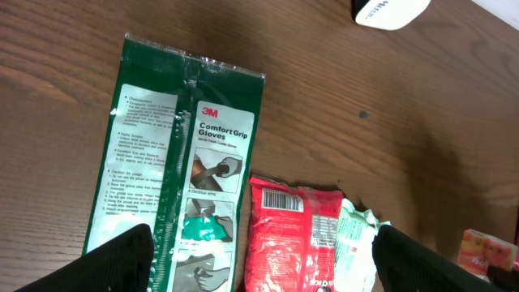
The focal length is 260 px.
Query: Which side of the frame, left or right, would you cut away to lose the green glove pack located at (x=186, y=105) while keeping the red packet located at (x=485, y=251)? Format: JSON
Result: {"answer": "left"}
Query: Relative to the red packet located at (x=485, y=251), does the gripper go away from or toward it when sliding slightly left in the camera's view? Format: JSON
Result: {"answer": "away from"}
